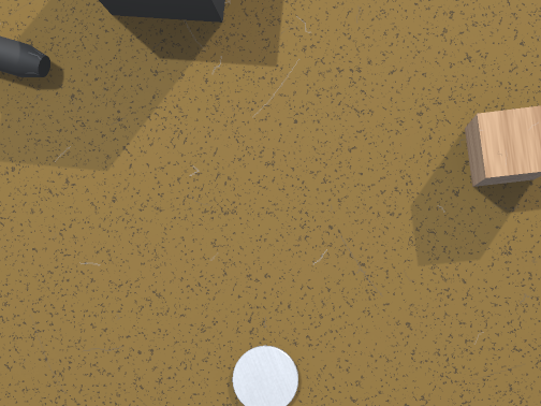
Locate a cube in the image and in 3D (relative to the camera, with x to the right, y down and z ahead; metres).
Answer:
(508, 146), at (0.067, -0.016, 0.176)

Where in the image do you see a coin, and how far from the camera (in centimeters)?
(265, 379), 19.4 centimeters

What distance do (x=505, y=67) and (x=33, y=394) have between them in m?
0.18

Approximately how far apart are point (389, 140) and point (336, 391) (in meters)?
0.08

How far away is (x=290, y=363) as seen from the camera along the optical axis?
0.19 meters

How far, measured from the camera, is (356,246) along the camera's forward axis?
197mm

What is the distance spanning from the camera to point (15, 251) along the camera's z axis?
0.21 m

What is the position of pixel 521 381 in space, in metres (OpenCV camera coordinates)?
(0.075, 0.054, 0.187)

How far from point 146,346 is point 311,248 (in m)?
0.06

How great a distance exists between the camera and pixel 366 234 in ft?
0.65

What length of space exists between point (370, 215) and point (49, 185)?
0.10 m

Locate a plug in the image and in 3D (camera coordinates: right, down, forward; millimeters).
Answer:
(0, 54), at (-86, -47, 206)

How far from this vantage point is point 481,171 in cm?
18.1

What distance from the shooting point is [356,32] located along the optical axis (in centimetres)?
20.4

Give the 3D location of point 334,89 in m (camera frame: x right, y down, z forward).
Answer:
(0.021, -0.036, 0.203)

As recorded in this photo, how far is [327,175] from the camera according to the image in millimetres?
200

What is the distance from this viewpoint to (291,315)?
7.75 inches
